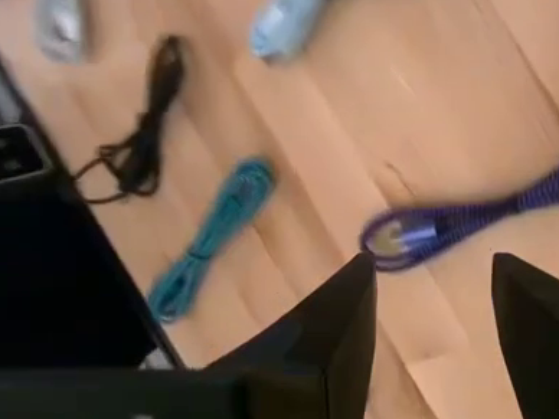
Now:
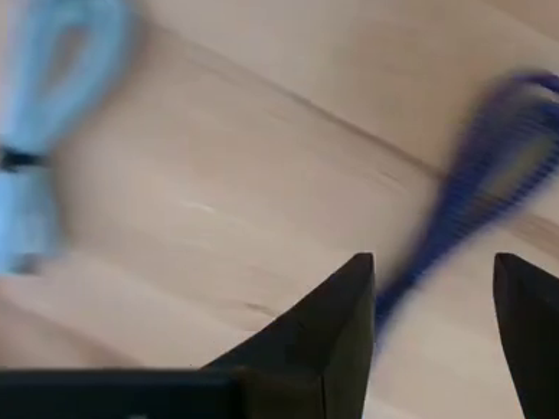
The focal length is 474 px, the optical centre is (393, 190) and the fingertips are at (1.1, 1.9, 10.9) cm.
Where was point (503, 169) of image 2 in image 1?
out of view
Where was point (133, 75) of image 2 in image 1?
out of view
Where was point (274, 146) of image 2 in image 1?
[479, 67]
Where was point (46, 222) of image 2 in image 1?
[301, 37]
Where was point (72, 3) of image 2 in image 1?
out of view
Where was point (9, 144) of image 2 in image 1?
out of view
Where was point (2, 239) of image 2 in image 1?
[274, 33]
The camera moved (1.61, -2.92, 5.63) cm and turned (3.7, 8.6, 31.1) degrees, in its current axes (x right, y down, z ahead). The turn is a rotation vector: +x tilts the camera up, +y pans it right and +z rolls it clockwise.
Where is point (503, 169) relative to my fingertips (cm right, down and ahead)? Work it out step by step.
Match in image 1: out of view, so can't triangulate
Depth ≈ 14.1 cm
Right of the camera = (x - centre x) * depth / focal length = (503 - 393) * 14.1 / 474 = 3.3 cm
Down from the camera = (y - centre y) * depth / focal length = (169 - 190) * 14.1 / 474 = -0.6 cm
From the fingertips = (right, down, depth) - fingertips = (3.3, -0.6, 14.1) - (1.1, 1.9, 10.9) = (2.2, -2.5, 3.2) cm
Would closing now pinch that exact spot? no
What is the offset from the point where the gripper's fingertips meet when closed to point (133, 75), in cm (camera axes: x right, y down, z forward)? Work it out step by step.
Match in image 1: out of view, so can't triangulate
Depth ≈ 14.8 cm
Right of the camera = (x - centre x) * depth / focal length = (133 - 393) * 14.8 / 474 = -8.1 cm
Down from the camera = (y - centre y) * depth / focal length = (75 - 190) * 14.8 / 474 = -3.6 cm
From the fingertips = (right, down, depth) - fingertips = (-8.1, -3.6, 14.8) - (1.1, 1.9, 10.9) = (-9.2, -5.5, 3.9) cm
Would closing now pinch that exact spot? no
